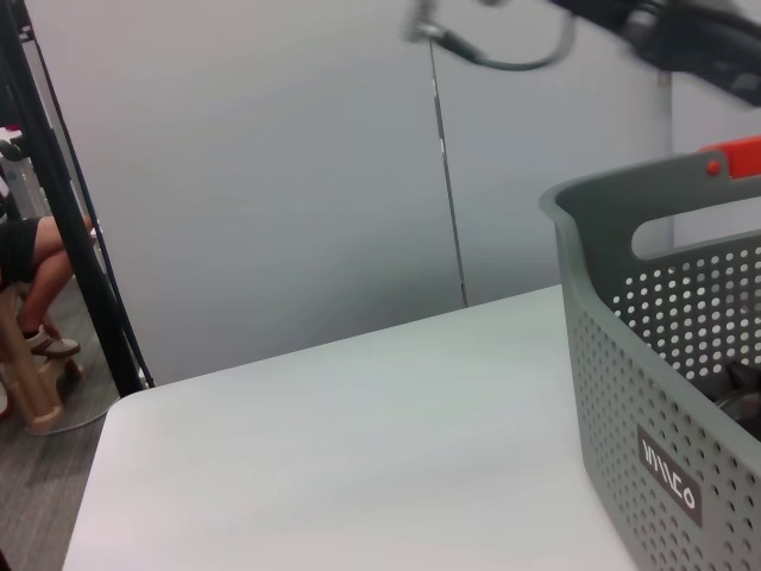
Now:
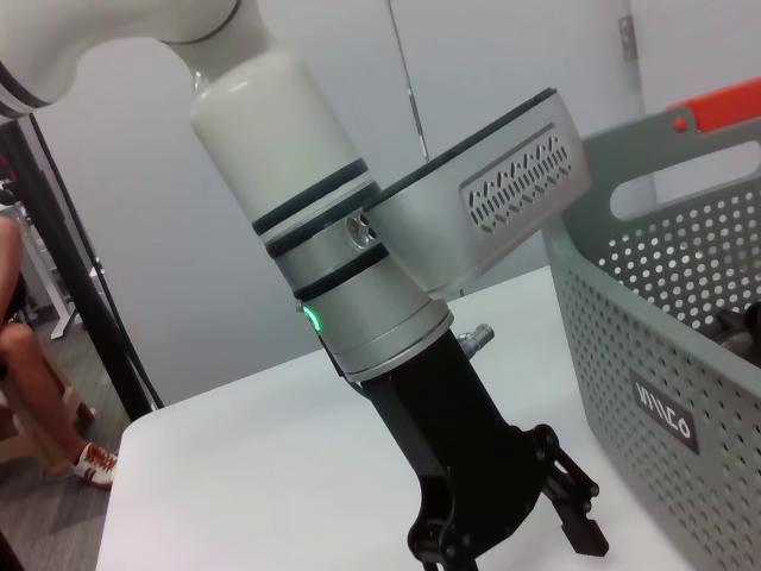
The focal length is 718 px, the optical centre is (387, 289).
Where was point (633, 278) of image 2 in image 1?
[645, 319]
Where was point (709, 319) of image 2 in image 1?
[717, 368]
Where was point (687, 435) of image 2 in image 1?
[691, 506]
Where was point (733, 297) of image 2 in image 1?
[744, 349]
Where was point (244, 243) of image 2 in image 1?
[251, 228]
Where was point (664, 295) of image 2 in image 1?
[675, 339]
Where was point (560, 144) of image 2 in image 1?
moved
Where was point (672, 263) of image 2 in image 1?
[687, 308]
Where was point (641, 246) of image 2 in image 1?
[658, 288]
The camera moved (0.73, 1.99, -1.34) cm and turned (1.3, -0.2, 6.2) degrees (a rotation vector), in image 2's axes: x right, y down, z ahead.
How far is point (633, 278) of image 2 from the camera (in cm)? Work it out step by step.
In image 1: (645, 319)
Lens distortion: small
Corrected for the turn = (645, 319) rotated by (-1.3, 0.2, -6.2) degrees = (651, 307)
Disparity in y = 307 − 278 = 29 px
Pixels from centre = 307 − 289 = 18 px
Depth = (focal length × move down − pixels from centre × move ahead) ÷ disparity = (718 × 1.99 − 18 × (-1.34)) ÷ 29 = (1428.82 − (-24.12)) ÷ 29 = 1452.94 ÷ 29 = 50.1 cm
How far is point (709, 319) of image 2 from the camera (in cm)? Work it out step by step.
In image 1: (717, 368)
Lens distortion: small
Corrected for the turn = (717, 368) rotated by (-1.3, 0.2, -6.2) degrees = (728, 348)
Disparity in y = 348 − 319 = 29 px
Pixels from centre = 348 − 289 = 59 px
Depth = (focal length × move down − pixels from centre × move ahead) ÷ disparity = (718 × 1.99 − 59 × (-1.34)) ÷ 29 = (1428.82 − (-79.06)) ÷ 29 = 1507.88 ÷ 29 = 52.0 cm
